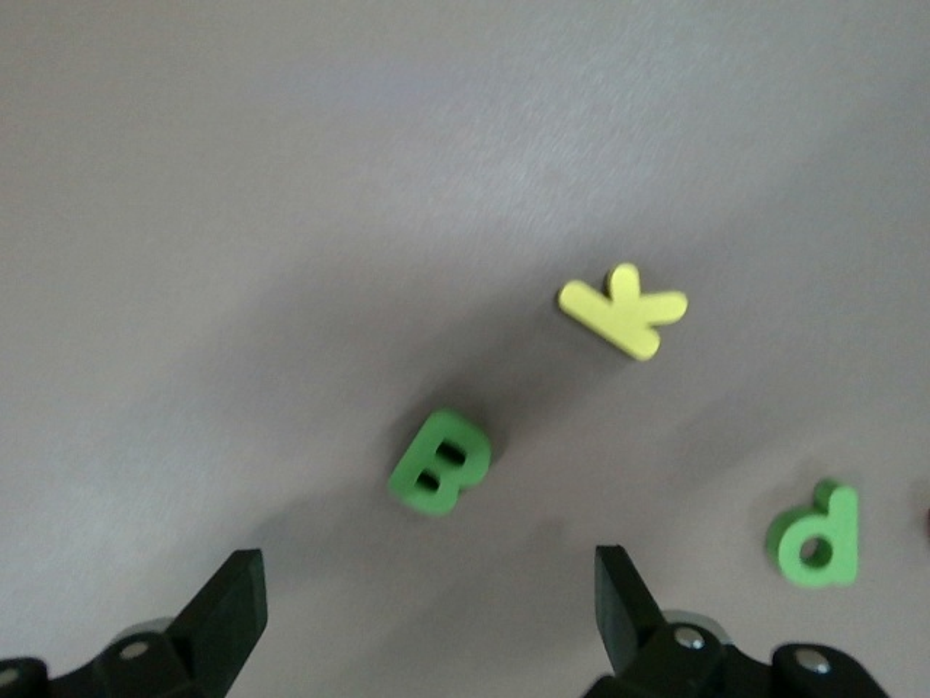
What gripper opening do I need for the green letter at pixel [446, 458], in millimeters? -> 24
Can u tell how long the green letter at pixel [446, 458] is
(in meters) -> 0.03
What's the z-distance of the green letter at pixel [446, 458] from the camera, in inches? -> 7
